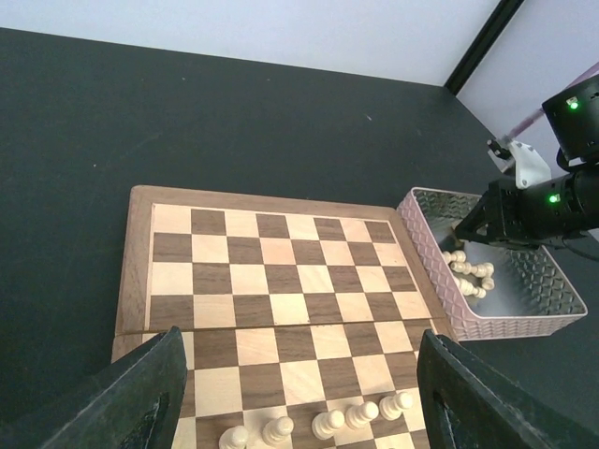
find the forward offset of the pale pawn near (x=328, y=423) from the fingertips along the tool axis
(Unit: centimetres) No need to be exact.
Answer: 8
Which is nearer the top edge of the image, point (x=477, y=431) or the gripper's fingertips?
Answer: The gripper's fingertips
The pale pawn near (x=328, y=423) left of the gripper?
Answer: No
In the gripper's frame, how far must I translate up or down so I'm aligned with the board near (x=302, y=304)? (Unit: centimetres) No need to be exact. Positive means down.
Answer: 12
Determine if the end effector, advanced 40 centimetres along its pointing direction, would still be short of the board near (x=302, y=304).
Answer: No
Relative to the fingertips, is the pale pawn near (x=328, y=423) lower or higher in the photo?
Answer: Lower
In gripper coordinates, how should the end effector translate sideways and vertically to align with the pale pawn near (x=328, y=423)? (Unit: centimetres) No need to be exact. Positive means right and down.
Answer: (2, 14)
